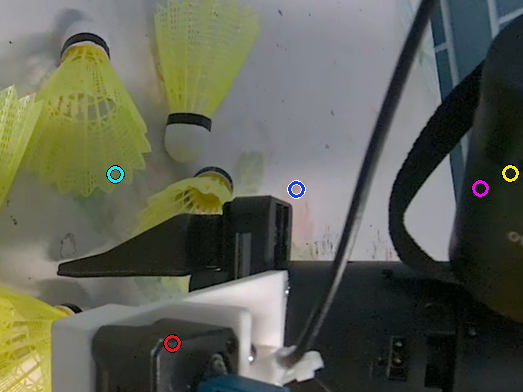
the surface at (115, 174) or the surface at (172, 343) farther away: The surface at (115, 174)
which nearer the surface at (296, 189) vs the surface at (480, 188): The surface at (480, 188)
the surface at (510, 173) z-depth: 13.5 cm
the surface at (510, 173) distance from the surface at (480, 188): 0.9 cm
